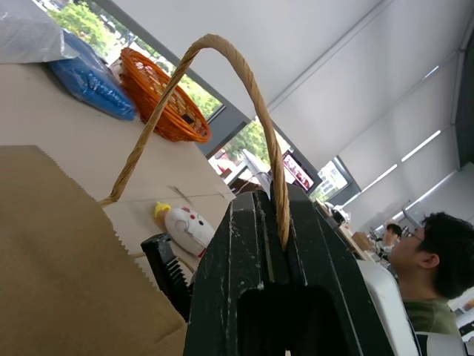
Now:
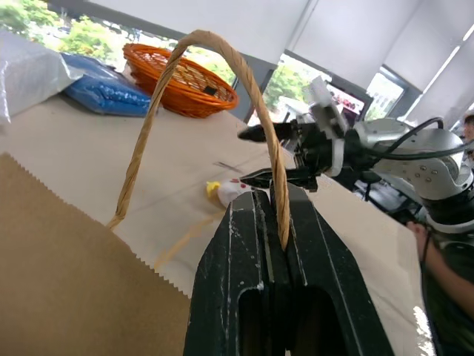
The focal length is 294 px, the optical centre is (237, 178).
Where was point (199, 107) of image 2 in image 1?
[173, 130]
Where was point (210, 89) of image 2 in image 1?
[188, 118]
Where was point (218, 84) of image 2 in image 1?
[196, 116]
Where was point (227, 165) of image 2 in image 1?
[181, 193]
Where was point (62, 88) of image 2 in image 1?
[48, 60]
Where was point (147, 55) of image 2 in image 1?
[140, 64]
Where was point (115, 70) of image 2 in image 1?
[106, 65]
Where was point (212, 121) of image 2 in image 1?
[179, 147]
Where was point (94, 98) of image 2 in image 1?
[78, 82]
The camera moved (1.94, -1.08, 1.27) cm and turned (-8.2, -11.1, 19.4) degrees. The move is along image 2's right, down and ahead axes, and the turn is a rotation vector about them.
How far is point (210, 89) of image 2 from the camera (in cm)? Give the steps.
In image 1: (188, 118)
Lens distortion: small
With the camera's turn undone = (188, 118) rotated by (8.2, 11.1, -19.4) degrees = (219, 86)
Shift in x = 219 − 210 = 9 px, too small to triangulate
Estimated depth ≈ 72.5 cm
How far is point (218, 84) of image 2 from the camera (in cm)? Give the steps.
In image 1: (196, 116)
Lens distortion: small
With the camera's turn undone = (196, 116) rotated by (8.2, 11.1, -19.4) degrees = (226, 81)
Shift in x = 226 − 218 = 8 px, too small to triangulate
Estimated depth ≈ 73.1 cm
